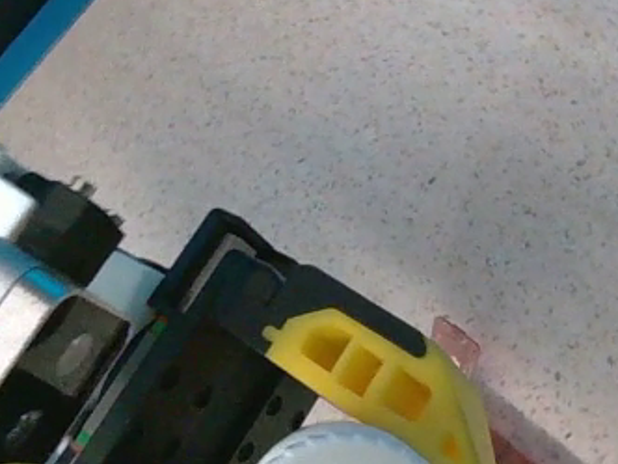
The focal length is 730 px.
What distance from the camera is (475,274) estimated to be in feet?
1.324

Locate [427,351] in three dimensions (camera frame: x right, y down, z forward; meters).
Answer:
(0.028, 0.028, 0.173)

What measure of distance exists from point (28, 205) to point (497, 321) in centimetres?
29.1

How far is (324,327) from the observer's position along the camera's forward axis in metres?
0.181

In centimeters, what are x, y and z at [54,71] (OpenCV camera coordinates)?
(-22.7, -14.3, 65.1)

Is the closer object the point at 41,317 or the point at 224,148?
the point at 41,317

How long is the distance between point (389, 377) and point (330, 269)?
0.274 meters

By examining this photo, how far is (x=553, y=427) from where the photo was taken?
35.6 cm

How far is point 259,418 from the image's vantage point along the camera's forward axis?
8.68 inches

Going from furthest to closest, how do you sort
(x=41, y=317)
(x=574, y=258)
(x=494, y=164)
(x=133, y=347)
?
(x=494, y=164) > (x=574, y=258) > (x=133, y=347) > (x=41, y=317)

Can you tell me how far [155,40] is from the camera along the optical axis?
60.3 centimetres

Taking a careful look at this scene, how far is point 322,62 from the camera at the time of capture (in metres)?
0.512

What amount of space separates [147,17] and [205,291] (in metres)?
0.481

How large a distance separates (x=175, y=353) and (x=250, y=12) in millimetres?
425

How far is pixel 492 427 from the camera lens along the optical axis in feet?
1.214

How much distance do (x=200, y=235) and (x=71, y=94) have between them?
470 millimetres

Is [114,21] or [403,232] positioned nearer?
[403,232]

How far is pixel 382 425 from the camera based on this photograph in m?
0.170

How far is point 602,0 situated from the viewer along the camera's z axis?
43.0 centimetres

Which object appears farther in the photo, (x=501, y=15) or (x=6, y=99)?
(x=6, y=99)

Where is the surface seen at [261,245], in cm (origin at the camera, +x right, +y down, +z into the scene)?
(-1.4, 0.4, 21.1)

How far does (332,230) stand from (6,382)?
0.328 metres

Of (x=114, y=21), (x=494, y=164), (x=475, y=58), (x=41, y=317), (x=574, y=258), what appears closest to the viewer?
(x=41, y=317)
